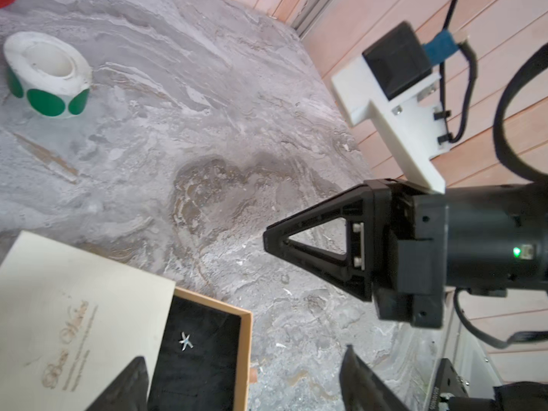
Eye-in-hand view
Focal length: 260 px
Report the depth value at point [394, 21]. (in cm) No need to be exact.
It's about 60 centimeters away.
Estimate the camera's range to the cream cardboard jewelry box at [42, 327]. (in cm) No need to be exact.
Roughly 11 centimeters from the viewpoint.
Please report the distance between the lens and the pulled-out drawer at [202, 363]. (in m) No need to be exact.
Maybe 0.18 meters.
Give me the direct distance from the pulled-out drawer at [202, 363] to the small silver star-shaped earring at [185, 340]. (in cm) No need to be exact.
My estimate is 2 centimeters.
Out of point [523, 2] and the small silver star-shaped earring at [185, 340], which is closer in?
Pretty sure it's the small silver star-shaped earring at [185, 340].
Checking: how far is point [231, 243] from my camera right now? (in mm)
Depth: 260 millimeters.
